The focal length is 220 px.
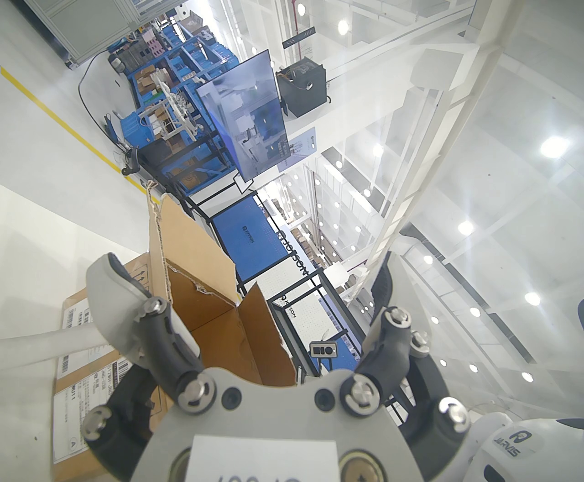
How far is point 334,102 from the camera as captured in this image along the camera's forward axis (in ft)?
12.456

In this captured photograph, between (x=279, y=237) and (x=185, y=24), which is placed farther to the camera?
(x=185, y=24)

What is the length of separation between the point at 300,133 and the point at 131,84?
4079 mm

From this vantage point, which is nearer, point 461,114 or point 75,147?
point 75,147

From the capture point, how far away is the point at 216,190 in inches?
148.40

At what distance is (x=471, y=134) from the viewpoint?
5.952 metres

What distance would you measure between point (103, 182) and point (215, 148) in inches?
56.01

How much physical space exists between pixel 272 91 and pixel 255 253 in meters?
2.413

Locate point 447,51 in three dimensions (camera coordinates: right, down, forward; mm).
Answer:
(3056, -3507, 3597)

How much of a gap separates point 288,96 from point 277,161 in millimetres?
1184

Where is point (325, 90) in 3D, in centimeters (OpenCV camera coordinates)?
(79.4, -261.6, 359.4)

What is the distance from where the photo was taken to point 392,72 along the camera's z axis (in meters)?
3.913

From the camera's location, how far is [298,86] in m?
3.376

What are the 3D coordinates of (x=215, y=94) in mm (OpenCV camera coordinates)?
(-641, -1509, 2135)

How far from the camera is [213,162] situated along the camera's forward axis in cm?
326.3

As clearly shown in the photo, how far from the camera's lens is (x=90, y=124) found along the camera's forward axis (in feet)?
6.519

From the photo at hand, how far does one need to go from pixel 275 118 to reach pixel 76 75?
2.302 m

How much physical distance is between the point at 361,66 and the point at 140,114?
387.9 cm

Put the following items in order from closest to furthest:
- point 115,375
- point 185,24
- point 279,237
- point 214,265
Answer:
point 115,375 → point 214,265 → point 279,237 → point 185,24

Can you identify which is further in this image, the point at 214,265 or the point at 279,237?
the point at 279,237

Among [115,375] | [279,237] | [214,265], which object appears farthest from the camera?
[279,237]

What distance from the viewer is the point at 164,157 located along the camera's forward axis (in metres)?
2.477

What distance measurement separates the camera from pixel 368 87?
12.653 feet
